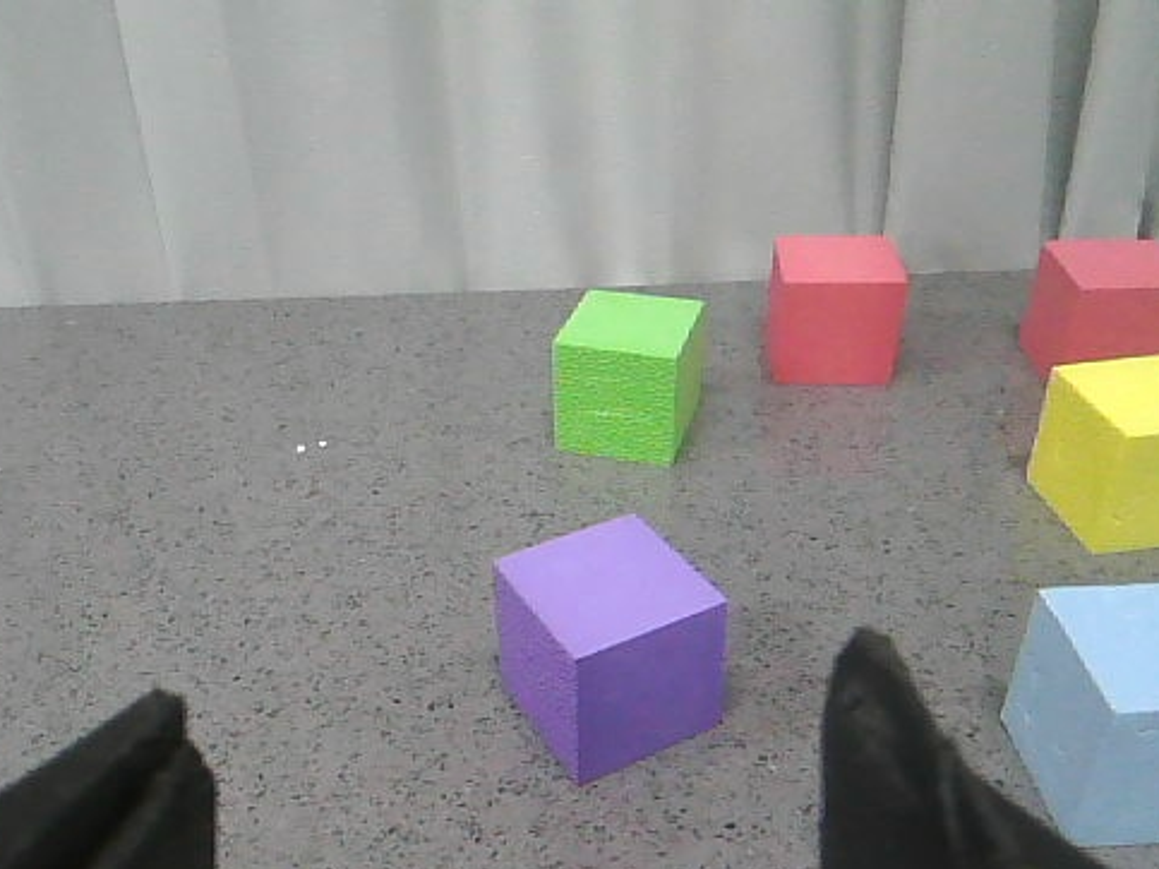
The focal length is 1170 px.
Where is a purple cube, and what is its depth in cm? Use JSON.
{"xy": [613, 625], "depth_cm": 38.5}
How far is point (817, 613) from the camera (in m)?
0.48
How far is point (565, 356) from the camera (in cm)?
55.3
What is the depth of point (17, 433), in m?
0.62
